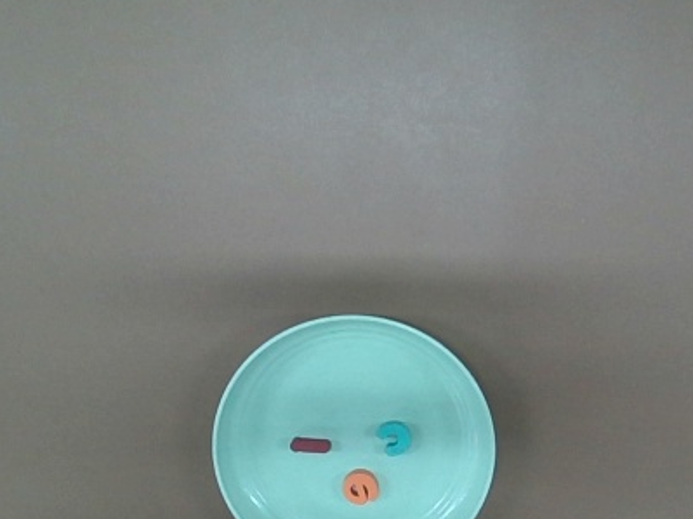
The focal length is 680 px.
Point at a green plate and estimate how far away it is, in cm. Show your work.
Location: (327, 379)
Edge pixels: (214, 447), (494, 447)
Size in the image = 494 - 214 = 280 px
Physical size ~ 19.6 cm
Depth = focal length * physical size / size in the image = 680 * 19.6 / 280 = 47.6 cm
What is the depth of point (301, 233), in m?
0.47
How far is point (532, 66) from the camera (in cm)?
44.2
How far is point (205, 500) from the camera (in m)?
0.51
